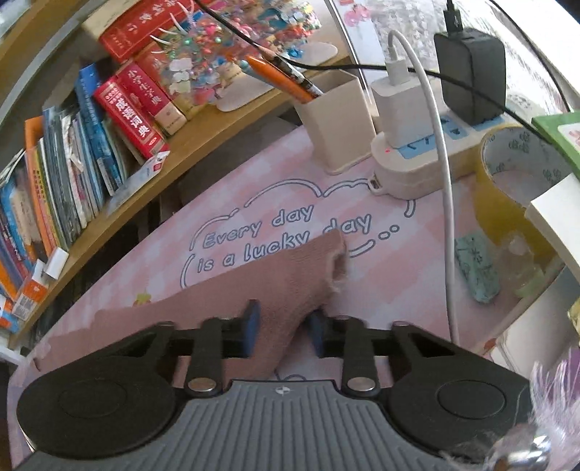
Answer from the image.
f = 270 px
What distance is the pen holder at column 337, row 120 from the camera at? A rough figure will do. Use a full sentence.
The camera depth at the pen holder at column 337, row 120 is 19 cm.
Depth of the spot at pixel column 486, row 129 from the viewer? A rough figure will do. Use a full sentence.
The distance from the camera to the spot at pixel column 486, row 129 comes out to 14 cm.
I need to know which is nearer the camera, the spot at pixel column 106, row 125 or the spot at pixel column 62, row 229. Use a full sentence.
Between the spot at pixel column 106, row 125 and the spot at pixel column 62, row 229, the one that comes first in depth is the spot at pixel column 106, row 125.
